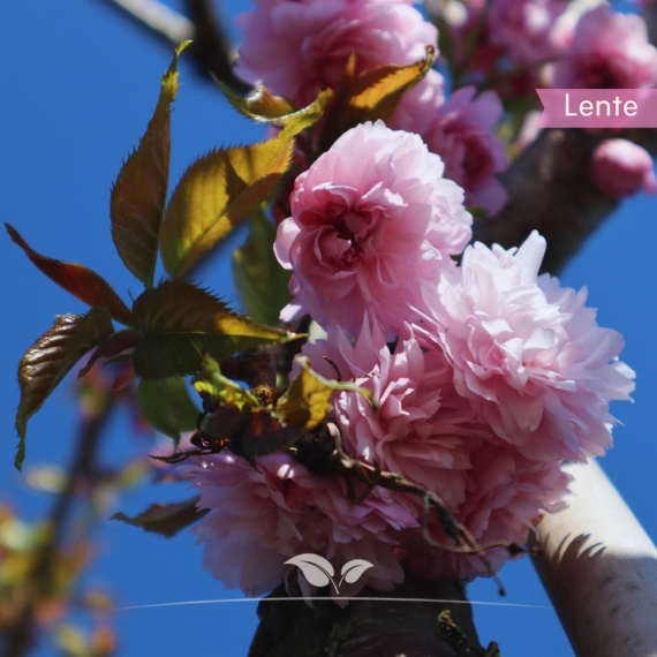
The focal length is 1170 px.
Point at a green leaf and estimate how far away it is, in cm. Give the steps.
Pixel: (144, 187)
Edges: (130, 270), (181, 44)
Size in the image = √((181 − 130)² + (270 − 44)²) = 232 px
Actual size ≈ 5.8 cm
Depth = focal length × actual size ÷ size in the image = 1170 × 5.8 ÷ 232 = 29.2 cm
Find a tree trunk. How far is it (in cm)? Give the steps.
Pixel: (371, 625)
Edges: (256, 632), (470, 620)
Size in the image = √((470 − 256)² + (632 − 620)²) = 214 px
Actual size ≈ 5.1 cm
Depth = focal length × actual size ÷ size in the image = 1170 × 5.1 ÷ 214 = 27.9 cm
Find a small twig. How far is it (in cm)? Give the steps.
Pixel: (398, 484)
Edges: (308, 436), (504, 590)
Size in the image = √((504 − 308)² + (590 − 436)²) = 249 px
Actual size ≈ 5.6 cm
Depth = focal length × actual size ÷ size in the image = 1170 × 5.6 ÷ 249 = 26.3 cm
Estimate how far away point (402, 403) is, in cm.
27.4
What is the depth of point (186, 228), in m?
0.30
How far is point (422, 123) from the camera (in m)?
0.39
